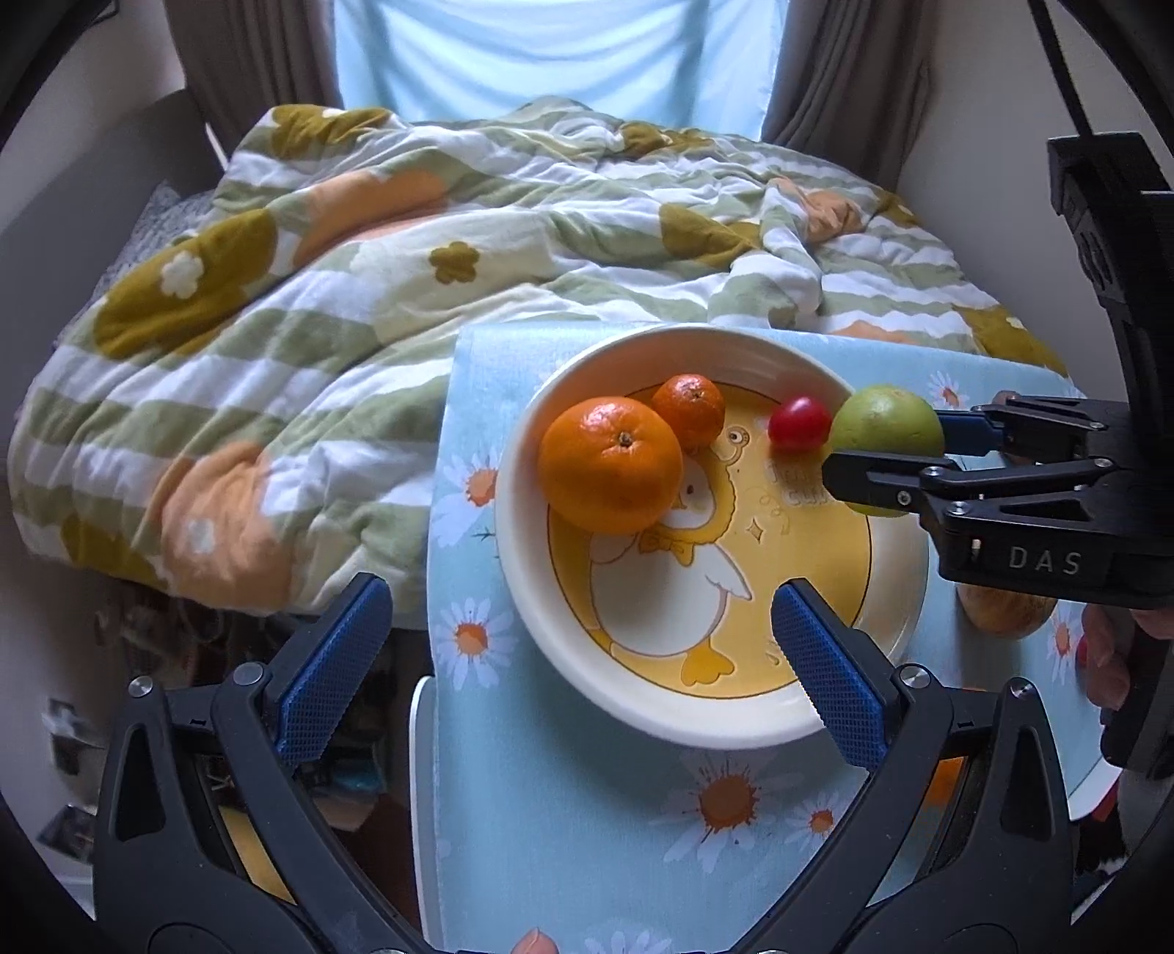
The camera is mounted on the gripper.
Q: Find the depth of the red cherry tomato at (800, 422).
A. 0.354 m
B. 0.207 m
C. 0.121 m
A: B. 0.207 m
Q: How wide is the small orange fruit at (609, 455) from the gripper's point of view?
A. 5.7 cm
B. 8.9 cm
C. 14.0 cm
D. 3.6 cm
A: A. 5.7 cm
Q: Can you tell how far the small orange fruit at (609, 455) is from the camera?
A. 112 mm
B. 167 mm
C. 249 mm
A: B. 167 mm
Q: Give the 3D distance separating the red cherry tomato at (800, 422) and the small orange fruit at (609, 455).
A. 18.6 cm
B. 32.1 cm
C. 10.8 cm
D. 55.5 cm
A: C. 10.8 cm
